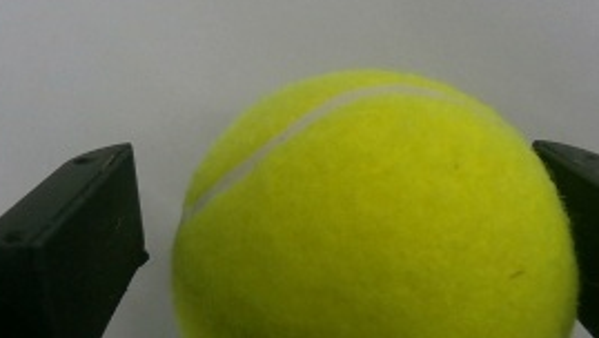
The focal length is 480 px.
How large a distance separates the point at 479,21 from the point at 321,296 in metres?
0.098

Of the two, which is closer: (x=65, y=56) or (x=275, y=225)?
(x=275, y=225)

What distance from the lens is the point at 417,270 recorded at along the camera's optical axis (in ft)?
0.210

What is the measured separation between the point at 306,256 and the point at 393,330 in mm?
15

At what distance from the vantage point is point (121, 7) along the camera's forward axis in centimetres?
12.7

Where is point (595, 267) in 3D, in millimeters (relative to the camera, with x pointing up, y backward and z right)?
(-17, -82, 51)

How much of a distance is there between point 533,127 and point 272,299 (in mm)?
92

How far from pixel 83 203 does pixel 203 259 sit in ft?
0.071

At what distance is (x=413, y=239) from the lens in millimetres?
65

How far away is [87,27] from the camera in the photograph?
126mm

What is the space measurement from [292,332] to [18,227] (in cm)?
4.2

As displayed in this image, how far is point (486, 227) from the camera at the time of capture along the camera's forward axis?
2.63 inches

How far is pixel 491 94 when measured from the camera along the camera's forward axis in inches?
5.02

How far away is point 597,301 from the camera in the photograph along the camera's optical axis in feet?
0.268

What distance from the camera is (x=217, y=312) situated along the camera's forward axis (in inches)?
2.79

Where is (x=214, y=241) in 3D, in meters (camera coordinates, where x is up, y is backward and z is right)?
(-0.011, -0.072, -0.013)

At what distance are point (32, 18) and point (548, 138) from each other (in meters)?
0.138

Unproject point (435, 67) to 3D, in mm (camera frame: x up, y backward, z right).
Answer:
(27, -128, 36)

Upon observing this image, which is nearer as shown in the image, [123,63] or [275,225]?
[275,225]

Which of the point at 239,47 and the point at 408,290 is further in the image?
the point at 239,47

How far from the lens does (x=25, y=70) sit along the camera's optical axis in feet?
0.407
